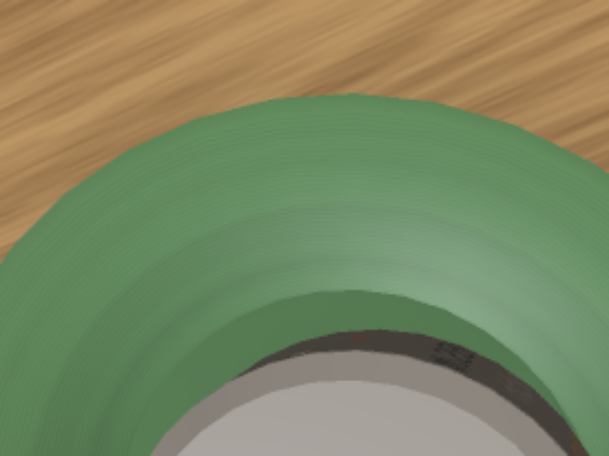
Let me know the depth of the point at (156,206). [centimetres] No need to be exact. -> 23 cm
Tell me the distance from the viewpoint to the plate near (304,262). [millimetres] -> 234 mm
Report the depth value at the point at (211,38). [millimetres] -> 243 mm
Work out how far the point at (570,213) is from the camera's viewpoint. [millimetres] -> 215 mm
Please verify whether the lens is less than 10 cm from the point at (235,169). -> no
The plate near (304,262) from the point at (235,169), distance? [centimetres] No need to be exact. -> 2 cm
